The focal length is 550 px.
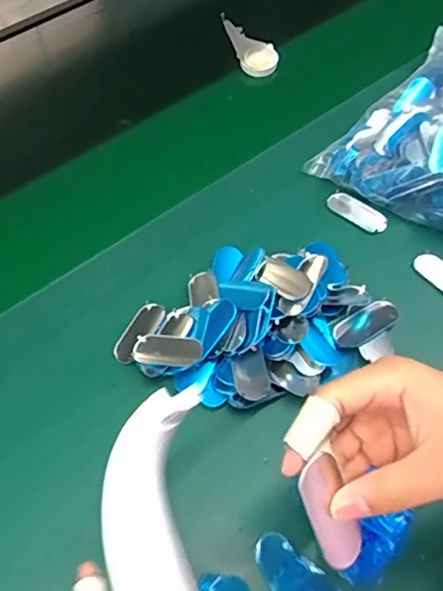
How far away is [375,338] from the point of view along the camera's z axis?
445 millimetres

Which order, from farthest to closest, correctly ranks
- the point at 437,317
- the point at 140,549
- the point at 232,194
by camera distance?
the point at 232,194, the point at 437,317, the point at 140,549

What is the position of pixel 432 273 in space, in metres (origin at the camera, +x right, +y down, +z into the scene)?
(0.179, -0.021, 0.490)

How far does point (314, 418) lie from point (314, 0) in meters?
1.82

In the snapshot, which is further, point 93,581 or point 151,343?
point 151,343

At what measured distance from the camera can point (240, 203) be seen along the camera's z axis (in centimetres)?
54.5

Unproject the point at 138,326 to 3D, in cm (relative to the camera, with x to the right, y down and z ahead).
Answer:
(-7.0, 2.5, 46.2)

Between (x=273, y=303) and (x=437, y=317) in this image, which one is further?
(x=437, y=317)

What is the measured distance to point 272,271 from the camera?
0.46 m

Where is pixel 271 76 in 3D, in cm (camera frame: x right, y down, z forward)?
(6.1, -27.2, 67.0)

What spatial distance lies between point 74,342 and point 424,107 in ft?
1.34

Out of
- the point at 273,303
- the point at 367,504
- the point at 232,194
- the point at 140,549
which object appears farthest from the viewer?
the point at 232,194

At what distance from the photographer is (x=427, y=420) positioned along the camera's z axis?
27.9cm

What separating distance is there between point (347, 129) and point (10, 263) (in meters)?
0.38

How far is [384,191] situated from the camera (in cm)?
51.8

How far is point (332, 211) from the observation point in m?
0.53

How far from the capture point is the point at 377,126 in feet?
1.76

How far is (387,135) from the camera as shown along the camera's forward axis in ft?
1.69

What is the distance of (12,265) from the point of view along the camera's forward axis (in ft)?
1.84

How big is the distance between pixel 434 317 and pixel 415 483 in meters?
0.25

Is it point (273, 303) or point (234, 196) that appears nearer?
point (273, 303)

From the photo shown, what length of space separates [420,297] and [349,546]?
0.26 m

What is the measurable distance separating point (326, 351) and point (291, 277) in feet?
0.21
